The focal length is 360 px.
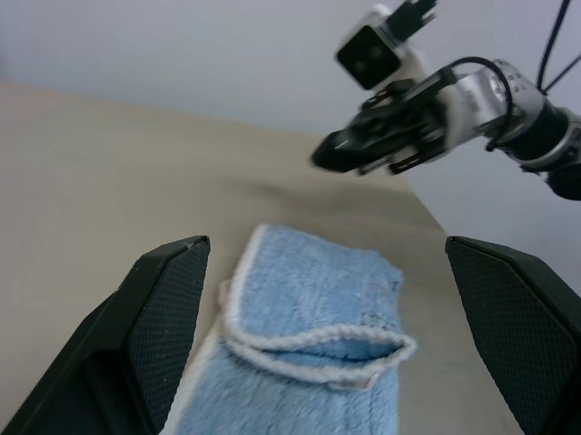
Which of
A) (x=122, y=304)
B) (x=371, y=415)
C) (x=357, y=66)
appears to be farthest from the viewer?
(x=357, y=66)

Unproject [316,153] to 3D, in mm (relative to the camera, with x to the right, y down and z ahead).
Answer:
(19, -49, 266)

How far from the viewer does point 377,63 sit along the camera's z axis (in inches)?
10.36

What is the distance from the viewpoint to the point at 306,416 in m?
0.173

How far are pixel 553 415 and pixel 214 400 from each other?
148mm

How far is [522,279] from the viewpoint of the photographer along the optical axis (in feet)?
0.231

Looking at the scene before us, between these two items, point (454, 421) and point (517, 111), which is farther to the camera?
point (517, 111)

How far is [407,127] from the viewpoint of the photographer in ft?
0.842

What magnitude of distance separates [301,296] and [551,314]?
0.180 m

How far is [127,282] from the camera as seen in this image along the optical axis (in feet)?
0.231

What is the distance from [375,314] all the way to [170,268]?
186 millimetres

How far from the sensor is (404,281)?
304 millimetres

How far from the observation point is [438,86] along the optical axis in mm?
239

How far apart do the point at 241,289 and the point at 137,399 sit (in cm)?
16.6

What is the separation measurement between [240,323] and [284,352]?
0.100ft

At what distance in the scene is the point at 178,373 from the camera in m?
0.079

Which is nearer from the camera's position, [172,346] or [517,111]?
[172,346]

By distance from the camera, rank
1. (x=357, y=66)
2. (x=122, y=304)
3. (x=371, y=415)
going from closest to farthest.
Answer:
(x=122, y=304)
(x=371, y=415)
(x=357, y=66)

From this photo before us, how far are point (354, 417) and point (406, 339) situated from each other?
0.057 m

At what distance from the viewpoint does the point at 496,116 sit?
29.3cm

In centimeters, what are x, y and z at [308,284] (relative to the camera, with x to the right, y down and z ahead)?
(1.2, 4.5, 24.8)

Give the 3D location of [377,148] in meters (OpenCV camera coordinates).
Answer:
(0.064, -0.053, 0.264)

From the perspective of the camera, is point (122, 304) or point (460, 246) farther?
point (460, 246)
